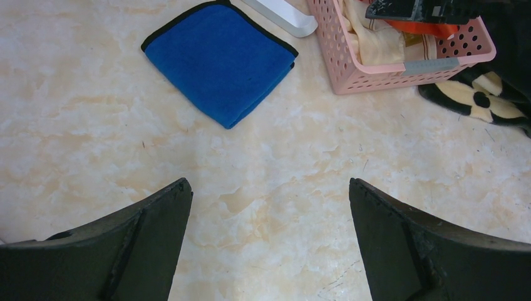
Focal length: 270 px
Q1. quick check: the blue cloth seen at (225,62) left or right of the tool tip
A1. left

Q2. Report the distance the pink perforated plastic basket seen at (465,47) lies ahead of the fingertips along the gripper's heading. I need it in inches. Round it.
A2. 11

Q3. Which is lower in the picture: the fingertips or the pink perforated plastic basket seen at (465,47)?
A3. the fingertips

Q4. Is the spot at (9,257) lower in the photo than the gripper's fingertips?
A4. yes

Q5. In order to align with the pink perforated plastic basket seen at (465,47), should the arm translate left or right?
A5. right

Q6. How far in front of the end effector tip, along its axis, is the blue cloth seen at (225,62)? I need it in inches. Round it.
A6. 10

